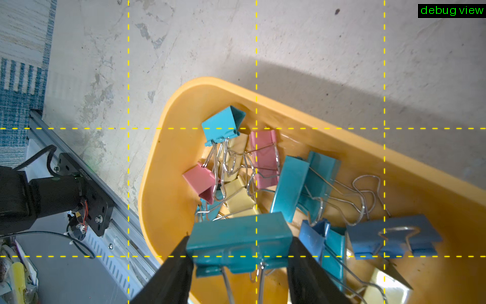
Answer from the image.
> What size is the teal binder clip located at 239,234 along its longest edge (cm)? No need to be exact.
5 cm or so.
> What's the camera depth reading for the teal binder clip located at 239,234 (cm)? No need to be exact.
It's 8 cm away.
